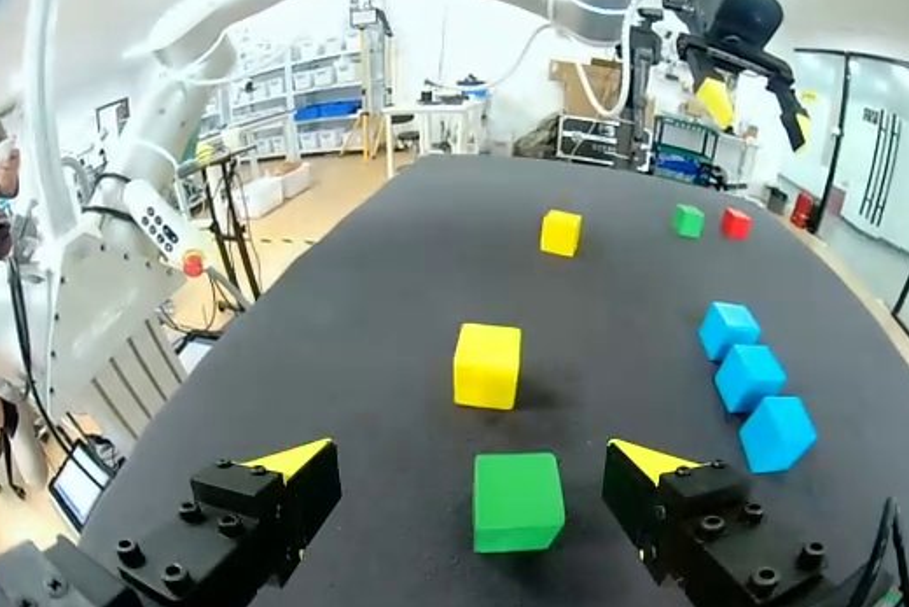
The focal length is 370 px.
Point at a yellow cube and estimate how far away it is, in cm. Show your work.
Pixel: (486, 354)
Opposite edges: (482, 406), (490, 326)
Apparent size = √((490 − 482)² + (406 − 326)²) = 80 px
Physical size ≈ 4.0 cm
Depth = focal length × physical size ÷ apparent size = 370 × 4.0 ÷ 80 = 18.5 cm
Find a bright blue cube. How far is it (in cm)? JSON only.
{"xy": [750, 373], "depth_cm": 16.4}
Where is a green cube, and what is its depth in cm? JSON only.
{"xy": [518, 490], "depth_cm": 11.5}
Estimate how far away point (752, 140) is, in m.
3.206
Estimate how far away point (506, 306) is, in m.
0.255
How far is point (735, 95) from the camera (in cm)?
309.9
